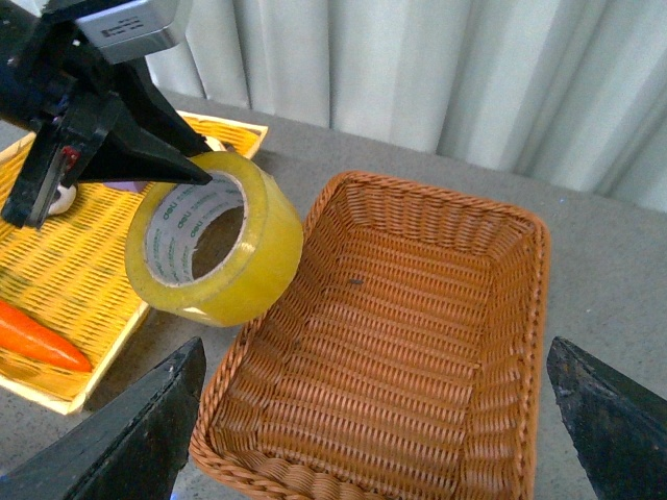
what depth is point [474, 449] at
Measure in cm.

Somewhere near 33.8 cm.

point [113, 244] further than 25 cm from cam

yes

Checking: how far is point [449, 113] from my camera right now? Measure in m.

Somewhere near 0.598 m.

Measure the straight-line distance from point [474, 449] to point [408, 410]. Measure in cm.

It comes to 6.1 cm.

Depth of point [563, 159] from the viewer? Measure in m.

Estimated at 0.582 m.

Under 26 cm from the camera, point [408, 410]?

no

